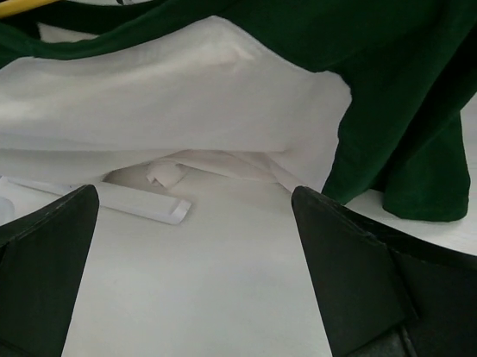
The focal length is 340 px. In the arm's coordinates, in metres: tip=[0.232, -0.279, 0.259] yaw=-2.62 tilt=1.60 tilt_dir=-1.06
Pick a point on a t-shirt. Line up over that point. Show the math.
T-shirt: pixel (320, 59)
Spot straight below the gripper: (278, 336)
Gap right in the picture ≈ 0.071 m
Gap up in the picture ≈ 0.086 m
Picture right, in the arm's axes = (cos(yaw), sin(yaw)) = (cos(-2.62), sin(-2.62)) = (-0.867, -0.498)
Picture up, in the arm's axes = (-sin(yaw), cos(yaw)) = (0.498, -0.867)
Move = gap right * picture right + gap up * picture up = 0.071 * (-0.867, -0.498) + 0.086 * (0.498, -0.867) = (-0.019, -0.110) m
Goal = tip + move = (0.232, -0.279) + (-0.019, -0.110) = (0.213, -0.389) m
Distance to move = sqrt((-0.019)^2 + (-0.110)^2) = 0.112 m
Lined up already (within 0.02 m)? 0.112 >= 0.02, so no
